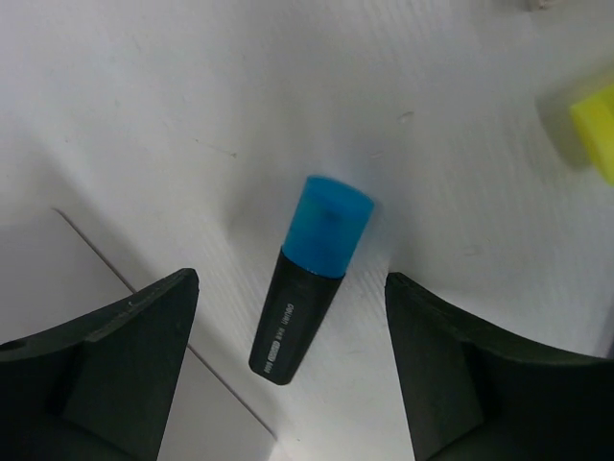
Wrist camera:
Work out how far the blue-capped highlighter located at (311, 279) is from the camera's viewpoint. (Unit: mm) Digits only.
140

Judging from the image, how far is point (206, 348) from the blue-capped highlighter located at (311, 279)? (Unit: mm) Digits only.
94

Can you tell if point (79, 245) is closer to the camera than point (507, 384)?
No.

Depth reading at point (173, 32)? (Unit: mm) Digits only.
137

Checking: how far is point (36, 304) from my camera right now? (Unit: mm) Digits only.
163

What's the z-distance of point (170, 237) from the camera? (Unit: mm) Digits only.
178

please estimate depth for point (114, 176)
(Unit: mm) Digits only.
174

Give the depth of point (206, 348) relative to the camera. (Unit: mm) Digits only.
201

